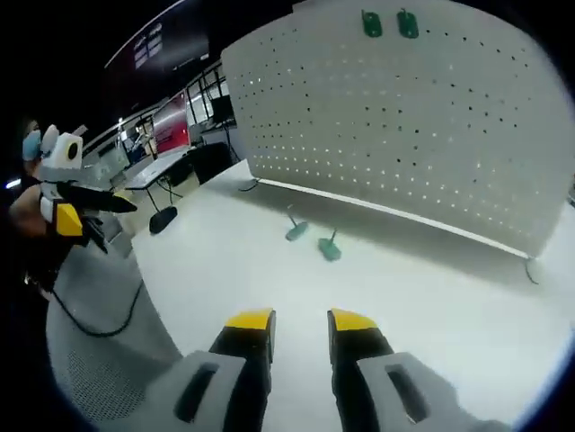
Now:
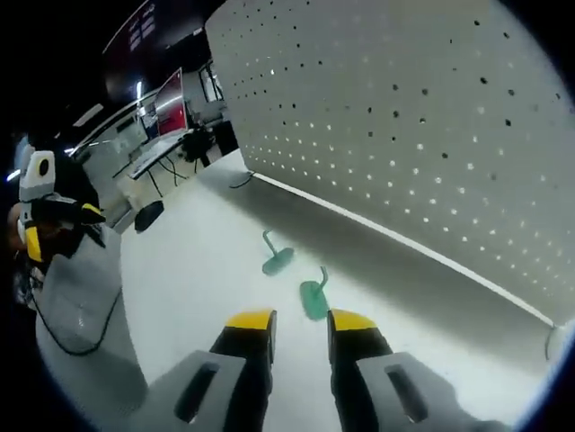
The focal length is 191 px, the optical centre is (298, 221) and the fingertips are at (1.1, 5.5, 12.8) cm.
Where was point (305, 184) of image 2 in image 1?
[311, 181]
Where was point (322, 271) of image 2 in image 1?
[333, 231]
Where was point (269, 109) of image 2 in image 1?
[280, 124]
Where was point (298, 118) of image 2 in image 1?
[307, 128]
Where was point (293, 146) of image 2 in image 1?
[300, 152]
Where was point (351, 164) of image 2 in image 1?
[354, 162]
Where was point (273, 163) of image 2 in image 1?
[279, 168]
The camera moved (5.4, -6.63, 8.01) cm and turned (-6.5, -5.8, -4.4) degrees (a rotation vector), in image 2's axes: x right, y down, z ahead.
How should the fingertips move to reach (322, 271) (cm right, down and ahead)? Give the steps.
Match in image 1: (333, 231)
Lens distortion: small
With the camera's turn undone = (333, 231) rotated by (6.5, 5.8, 4.4) degrees = (353, 213)
Shift in y = 213 − 271 = -58 px
Pixels from centre = 213 − 221 = -8 px
Depth = (focal length × move down − pixels from centre × move ahead) / shift = (191 × (-6.63) − (-8) × 8.01) / (-58) = (-1266.33 − (-64.08)) / (-58) = -1202.25 / (-58) = 20.7 cm
Right of the camera = (x − centre x) × depth / focal length = (322 − 298) × 20.7 / 191 = 2.6 cm
Down from the camera = (y − centre y) × depth / focal length = (271 − 221) × 20.7 / 191 = 5.4 cm
Offset = (right, down, depth) − fingertips = (2.6, 5.4, 20.7) − (1.1, 5.5, 12.8) = (1.5, -0.1, 7.9) cm
If I closed now, would that point be between the fingertips? no
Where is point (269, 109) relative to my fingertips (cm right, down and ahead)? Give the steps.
Match in image 1: (280, 124)
Lens distortion: noticeable, but triangulation still works here
With the camera's turn undone = (280, 124) rotated by (6.5, 5.8, 4.4) degrees = (308, 95)
Shift in x = 308 − 269 = 39 px
Pixels from centre = 308 − 298 = 10 px
Depth = (focal length × move right − pixels from centre × move ahead) / shift = (191 × 5.4 − 10 × 8.01) / 39 = (1031.4 − 80.1) / 39 = 951.3 / 39 = 24.4 cm
Right of the camera ≈ -4.2 cm
Down from the camera ≈ -16.5 cm
Offset = (right, down, depth) − fingertips = (-4.2, -16.5, 24.4) − (1.1, 5.5, 12.8) = (-5.3, -22.0, 11.6) cm
If I closed now, would that point be between the fingertips? no
